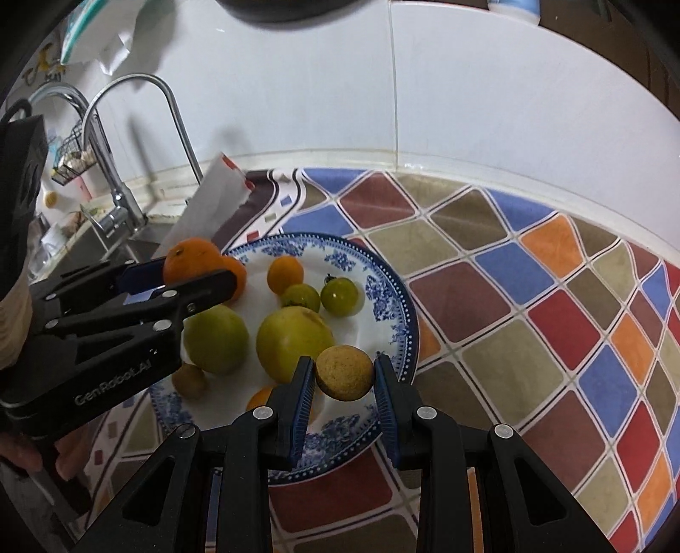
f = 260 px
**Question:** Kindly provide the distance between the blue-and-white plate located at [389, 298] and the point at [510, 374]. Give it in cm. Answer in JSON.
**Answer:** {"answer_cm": 11.0}

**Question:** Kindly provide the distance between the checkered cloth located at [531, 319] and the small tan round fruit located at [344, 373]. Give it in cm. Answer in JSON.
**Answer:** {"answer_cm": 17.4}

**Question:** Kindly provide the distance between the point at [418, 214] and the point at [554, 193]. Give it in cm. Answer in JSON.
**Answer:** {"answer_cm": 17.6}

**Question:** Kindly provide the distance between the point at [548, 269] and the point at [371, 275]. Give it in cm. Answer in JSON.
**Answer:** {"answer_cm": 19.2}

